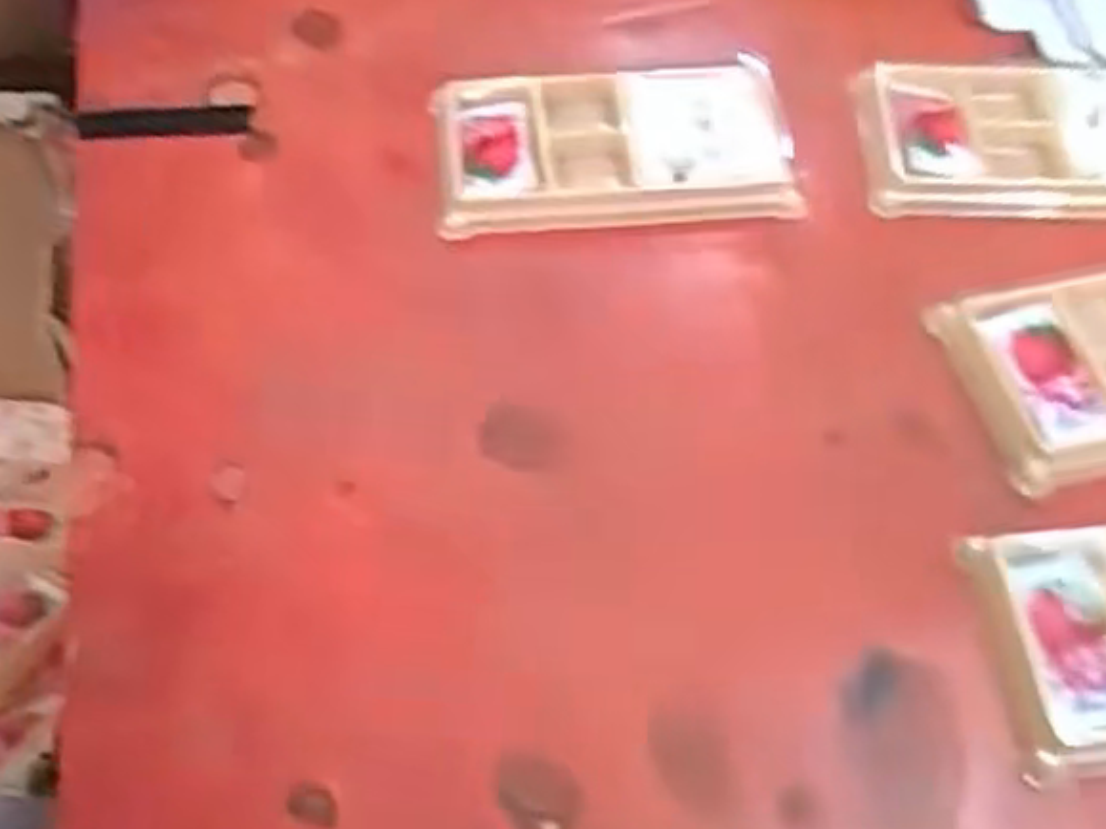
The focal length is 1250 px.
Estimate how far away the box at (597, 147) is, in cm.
48.4
